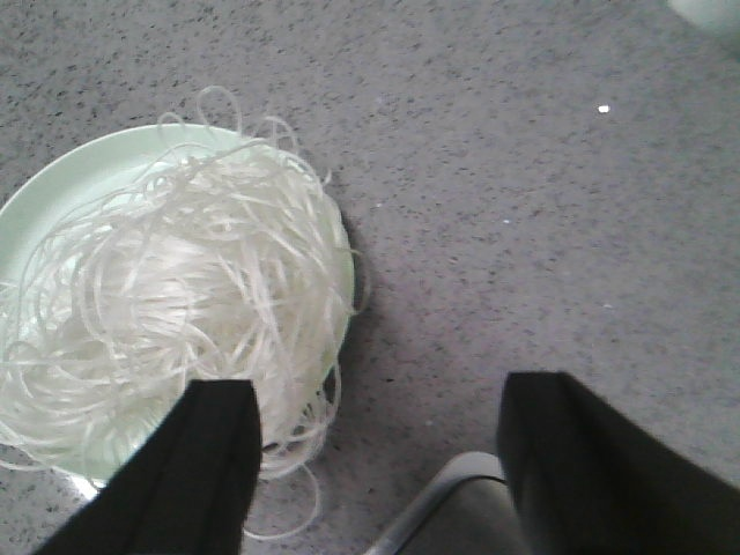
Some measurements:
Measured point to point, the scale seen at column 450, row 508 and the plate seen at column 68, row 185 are 244 mm apart.
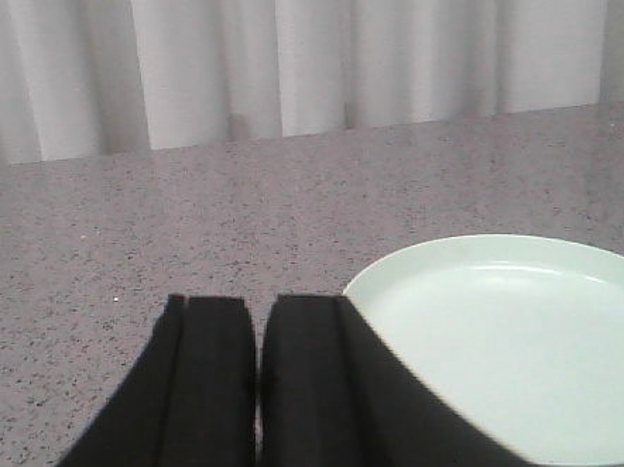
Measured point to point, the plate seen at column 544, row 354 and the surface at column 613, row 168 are 274 mm apart.
